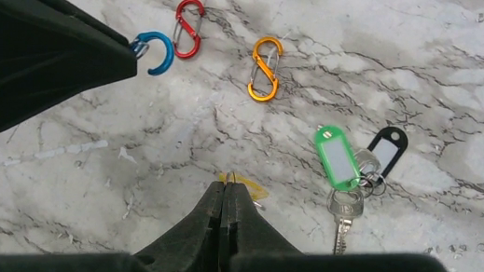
- Pushing the green tag at pixel (333, 148) over toward the red carabiner at pixel (182, 24): left or right, camera view?
- left
- Which side of the red carabiner at pixel (182, 24), left or right from the camera's view, is farther from the green tag at pixel (333, 148) for a hand to reach in?
- left
